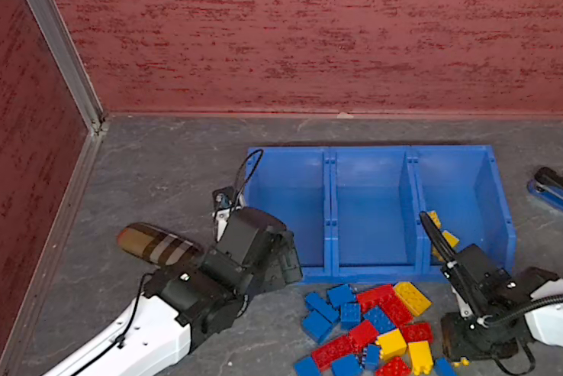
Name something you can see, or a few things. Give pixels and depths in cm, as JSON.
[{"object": "long red lego brick", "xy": [367, 333], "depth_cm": 91.2}, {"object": "long red lego", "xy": [387, 298], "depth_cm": 94.5}, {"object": "plaid glasses case", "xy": [150, 244], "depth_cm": 99.0}, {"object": "blue black stapler", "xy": [554, 190], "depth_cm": 107.6}, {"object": "red lego brick", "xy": [390, 375], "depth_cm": 86.2}, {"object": "blue lego brick", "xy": [307, 370], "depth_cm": 88.2}]
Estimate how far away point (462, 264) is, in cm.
73.3
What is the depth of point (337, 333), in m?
0.920
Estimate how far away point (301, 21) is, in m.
1.072
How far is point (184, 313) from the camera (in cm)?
54.0
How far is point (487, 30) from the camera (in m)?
1.083
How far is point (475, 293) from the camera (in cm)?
71.1
